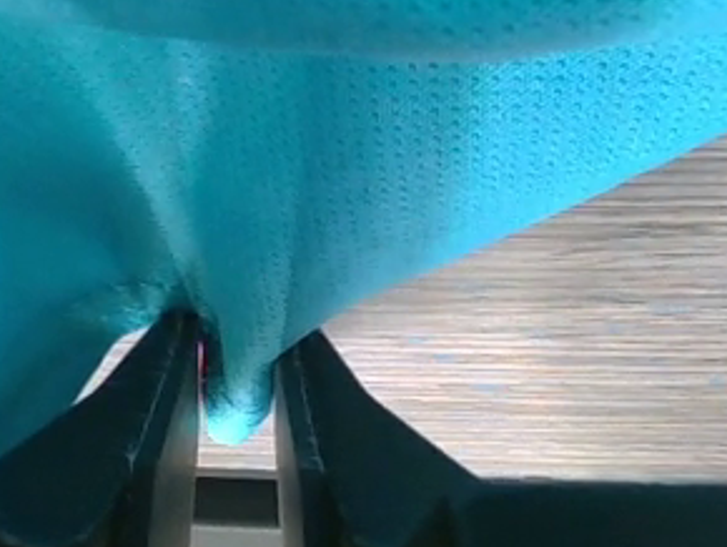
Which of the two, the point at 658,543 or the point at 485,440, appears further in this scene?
the point at 485,440

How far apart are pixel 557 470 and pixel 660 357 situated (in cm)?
5.0

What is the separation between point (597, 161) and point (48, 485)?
66mm

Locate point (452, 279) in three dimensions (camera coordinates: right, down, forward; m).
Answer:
(0.012, 0.001, 0.140)

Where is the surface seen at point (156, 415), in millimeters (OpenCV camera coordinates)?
(-21, 15, 100)

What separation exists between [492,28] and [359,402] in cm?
4.3

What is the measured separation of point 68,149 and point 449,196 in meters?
0.043

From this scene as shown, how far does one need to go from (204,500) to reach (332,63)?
15.1 centimetres

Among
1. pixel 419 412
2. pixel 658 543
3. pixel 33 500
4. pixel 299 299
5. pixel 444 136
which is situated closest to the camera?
pixel 658 543

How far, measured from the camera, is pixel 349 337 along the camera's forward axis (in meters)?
0.155

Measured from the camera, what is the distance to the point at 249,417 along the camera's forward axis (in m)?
0.151

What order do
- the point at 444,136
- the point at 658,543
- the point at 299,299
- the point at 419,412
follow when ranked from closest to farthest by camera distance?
1. the point at 658,543
2. the point at 444,136
3. the point at 299,299
4. the point at 419,412

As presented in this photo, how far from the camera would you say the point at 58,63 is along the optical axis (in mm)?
96

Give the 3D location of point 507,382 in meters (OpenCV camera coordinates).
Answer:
(0.023, 0.018, 0.167)

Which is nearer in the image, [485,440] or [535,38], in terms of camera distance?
[535,38]

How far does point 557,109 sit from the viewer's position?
103 mm

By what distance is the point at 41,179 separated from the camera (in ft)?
0.357

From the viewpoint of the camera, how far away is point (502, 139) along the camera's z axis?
0.105m

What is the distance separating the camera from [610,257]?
0.134m

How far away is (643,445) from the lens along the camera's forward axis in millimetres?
188

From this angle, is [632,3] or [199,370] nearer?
[632,3]

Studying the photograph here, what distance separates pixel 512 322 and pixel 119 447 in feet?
0.244

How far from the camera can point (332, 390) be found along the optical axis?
110 millimetres
